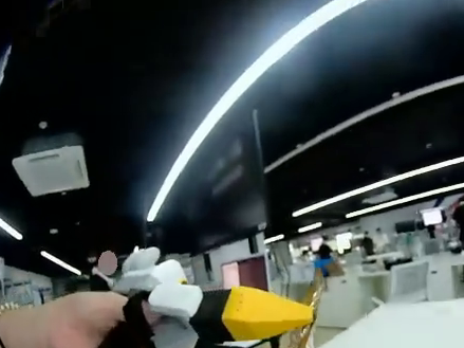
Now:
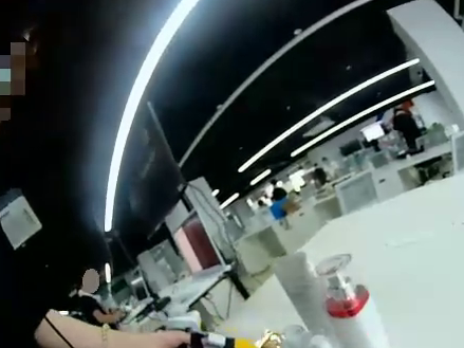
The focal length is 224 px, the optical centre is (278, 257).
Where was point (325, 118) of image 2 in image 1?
[388, 190]
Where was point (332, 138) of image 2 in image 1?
[389, 210]
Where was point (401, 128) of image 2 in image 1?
[459, 219]
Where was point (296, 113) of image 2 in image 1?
[365, 177]
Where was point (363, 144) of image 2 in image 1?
[417, 225]
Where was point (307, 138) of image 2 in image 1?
[365, 204]
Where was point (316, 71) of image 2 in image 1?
[397, 140]
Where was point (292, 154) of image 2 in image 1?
[346, 216]
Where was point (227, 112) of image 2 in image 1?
[304, 154]
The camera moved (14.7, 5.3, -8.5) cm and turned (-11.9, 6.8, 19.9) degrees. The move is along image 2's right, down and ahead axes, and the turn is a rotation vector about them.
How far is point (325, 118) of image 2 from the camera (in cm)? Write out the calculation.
Match in image 1: (388, 190)
Lens distortion: too large to triangulate
Estimated depth ≈ 455.2 cm
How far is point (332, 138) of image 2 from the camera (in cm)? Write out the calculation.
Match in image 1: (389, 210)
Lens distortion: too large to triangulate
Estimated depth ≈ 481.5 cm
